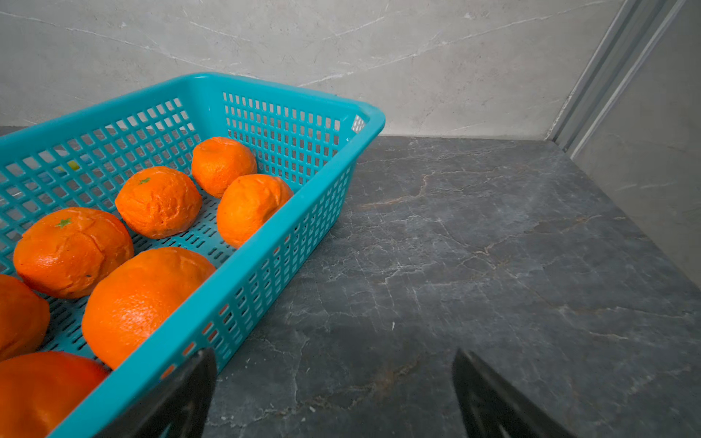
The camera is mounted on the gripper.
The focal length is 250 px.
**Question:** Please report the up or down distance, in the wrist camera image, between the gripper's pointing line and the teal basket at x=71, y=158. A rough figure will do.
**Answer:** up: 36mm

**Question:** What's the distance between the gripper's fingertips and the orange at x=147, y=288? A rough figure will do.
**Answer:** ~127mm

**Question:** side-to-side offset of the teal basket from fingertips
A rough figure will do.
**Answer:** left: 235mm

**Question:** If the gripper moves 100mm in the direction it points, is it still short of the teal basket, or not?
**Answer:** yep

